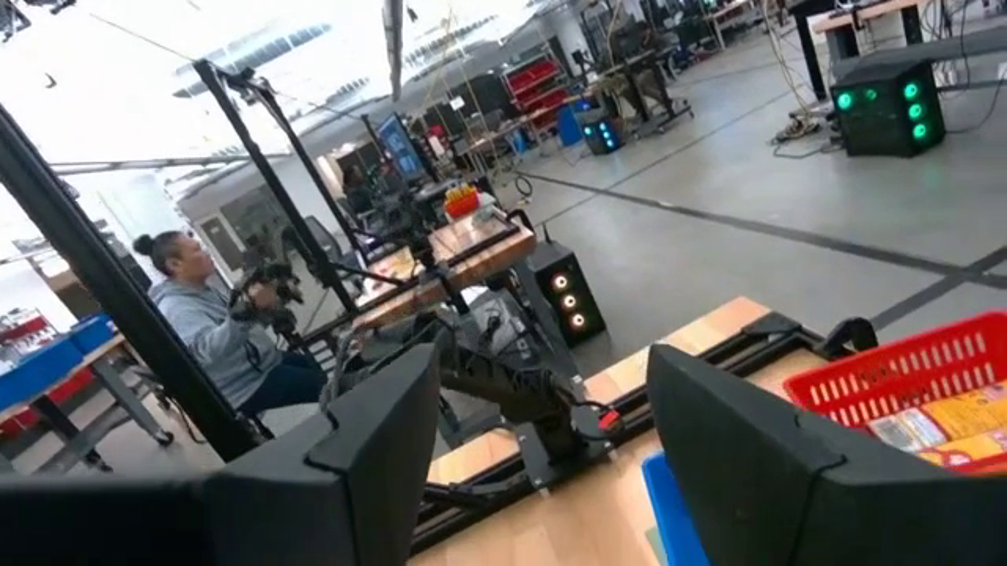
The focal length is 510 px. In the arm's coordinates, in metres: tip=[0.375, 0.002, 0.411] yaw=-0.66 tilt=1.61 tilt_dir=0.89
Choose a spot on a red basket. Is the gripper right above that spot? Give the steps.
Red basket: at (946, 362)
Where the gripper would land: below the picture
Offset right in the picture ≈ 0.221 m
Offset up in the picture ≈ 0.227 m
Picture right, in the arm's axes = (cos(yaw), sin(yaw)) = (cos(-0.66), sin(-0.66)) = (0.790, -0.613)
Picture up, in the arm's axes = (-sin(yaw), cos(yaw)) = (0.613, 0.790)
Move = offset right * picture right + offset up * picture up = 0.221 * (0.790, -0.613) + 0.227 * (0.613, 0.790) = (0.314, 0.044) m
Goal = tip + move = (0.375, 0.002) + (0.314, 0.044) = (0.689, 0.046) m
Distance to move = sqrt(0.314^2 + 0.044^2) = 0.317 m
Lined up (within 0.02 m)? 0.317 >= 0.02, so no
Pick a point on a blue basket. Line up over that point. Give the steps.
Blue basket: at (680, 540)
Where the gripper would land: below the picture
Offset right in the picture ≈ 0.000 m
Offset up in the picture ≈ 0.172 m
Picture right, in the arm's axes = (cos(yaw), sin(yaw)) = (cos(-0.66), sin(-0.66)) = (0.790, -0.613)
Picture up, in the arm's axes = (-sin(yaw), cos(yaw)) = (0.613, 0.790)
Move = offset right * picture right + offset up * picture up = 0.000 * (0.790, -0.613) + 0.172 * (0.613, 0.790) = (0.105, 0.136) m
Goal = tip + move = (0.375, 0.002) + (0.105, 0.136) = (0.480, 0.138) m
Distance to move = sqrt(0.105^2 + 0.136^2) = 0.172 m
Already lined up (within 0.02 m)? 0.172 >= 0.02, so no
